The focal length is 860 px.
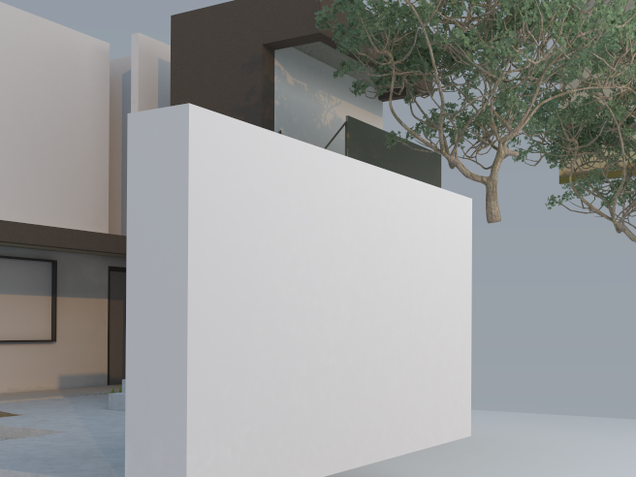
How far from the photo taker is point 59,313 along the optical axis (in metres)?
13.7

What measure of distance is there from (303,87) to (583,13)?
15.6ft

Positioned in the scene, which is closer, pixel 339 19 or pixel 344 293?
pixel 344 293

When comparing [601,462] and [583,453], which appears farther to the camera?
[583,453]

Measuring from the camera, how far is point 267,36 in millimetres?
12610

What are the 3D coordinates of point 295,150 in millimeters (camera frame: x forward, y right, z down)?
(5929, -153, -593)

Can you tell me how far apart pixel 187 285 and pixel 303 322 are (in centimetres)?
122

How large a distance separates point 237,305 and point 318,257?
996mm

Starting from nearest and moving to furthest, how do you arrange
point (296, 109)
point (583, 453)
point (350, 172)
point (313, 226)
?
1. point (313, 226)
2. point (350, 172)
3. point (583, 453)
4. point (296, 109)

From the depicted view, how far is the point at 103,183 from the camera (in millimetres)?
14677

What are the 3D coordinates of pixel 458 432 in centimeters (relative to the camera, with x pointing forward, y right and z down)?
(805, 134, 186)

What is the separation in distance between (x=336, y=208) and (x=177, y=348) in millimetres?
1911

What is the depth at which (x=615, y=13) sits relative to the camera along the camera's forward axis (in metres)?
10.3

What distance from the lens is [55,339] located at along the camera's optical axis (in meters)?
13.5

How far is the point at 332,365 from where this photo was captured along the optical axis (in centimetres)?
619

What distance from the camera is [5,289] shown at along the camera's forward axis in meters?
12.9

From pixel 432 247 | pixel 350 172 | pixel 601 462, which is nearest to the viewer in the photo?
pixel 350 172

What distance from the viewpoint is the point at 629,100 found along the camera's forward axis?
15088 mm

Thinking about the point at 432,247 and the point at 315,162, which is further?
the point at 432,247

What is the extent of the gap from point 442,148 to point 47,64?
270 inches

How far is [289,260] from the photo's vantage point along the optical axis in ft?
19.0

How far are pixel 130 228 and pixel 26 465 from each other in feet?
6.33

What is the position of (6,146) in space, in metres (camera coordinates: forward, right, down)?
(13.11, -4.64, -1.35)
